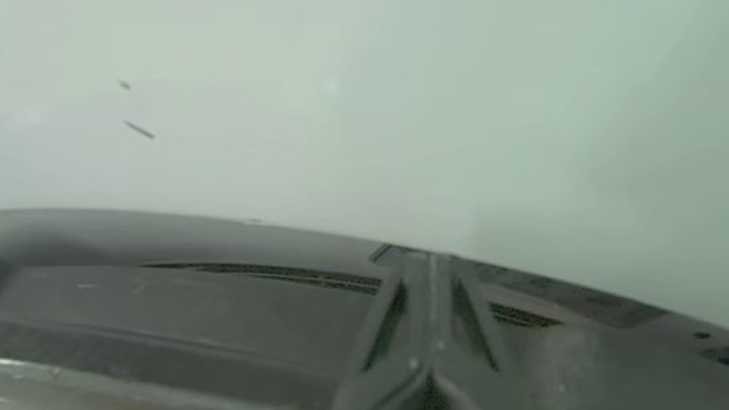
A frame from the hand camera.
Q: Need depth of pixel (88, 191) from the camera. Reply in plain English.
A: Around 15.1 cm.
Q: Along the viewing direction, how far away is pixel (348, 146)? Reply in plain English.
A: About 11.9 cm.
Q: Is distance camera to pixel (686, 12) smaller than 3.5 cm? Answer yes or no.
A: no
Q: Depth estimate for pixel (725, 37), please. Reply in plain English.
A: I'd say 8.8 cm.
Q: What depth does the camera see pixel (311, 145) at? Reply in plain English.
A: Around 12.1 cm.
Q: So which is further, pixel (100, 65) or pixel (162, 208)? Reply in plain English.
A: Looks like pixel (162, 208).
